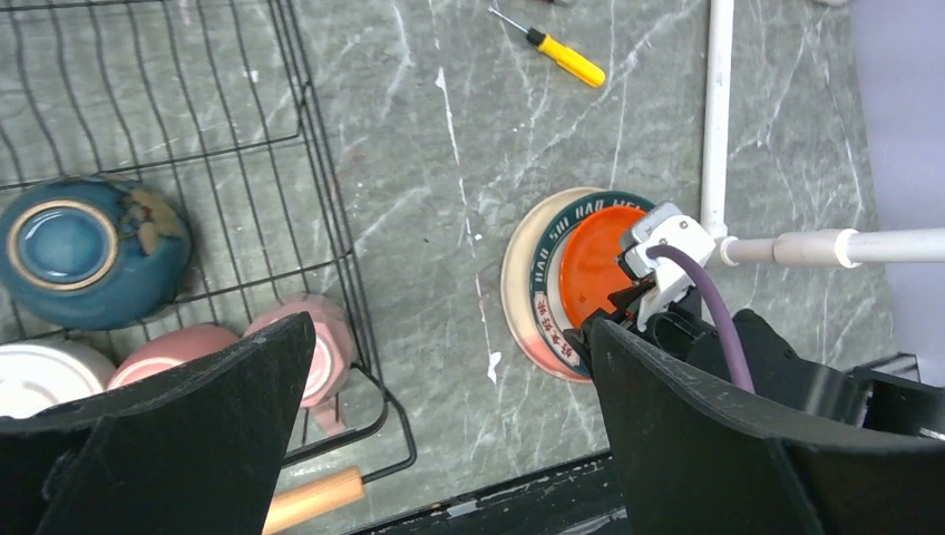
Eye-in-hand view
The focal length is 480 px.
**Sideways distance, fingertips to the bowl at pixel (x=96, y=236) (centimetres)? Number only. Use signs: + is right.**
-24.9

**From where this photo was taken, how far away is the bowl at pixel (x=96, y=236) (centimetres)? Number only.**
32.2

